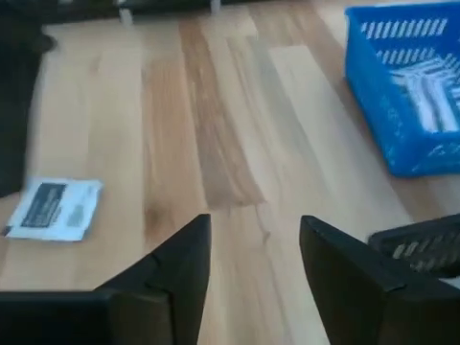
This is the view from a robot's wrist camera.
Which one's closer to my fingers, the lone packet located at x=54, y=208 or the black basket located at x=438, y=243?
the black basket
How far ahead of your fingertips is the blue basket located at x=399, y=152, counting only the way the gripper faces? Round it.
10 cm
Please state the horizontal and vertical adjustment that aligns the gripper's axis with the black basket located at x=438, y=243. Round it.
right 9 cm and down 3 cm
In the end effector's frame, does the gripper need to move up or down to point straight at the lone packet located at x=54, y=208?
down
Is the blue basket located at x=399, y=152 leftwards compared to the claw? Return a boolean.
false
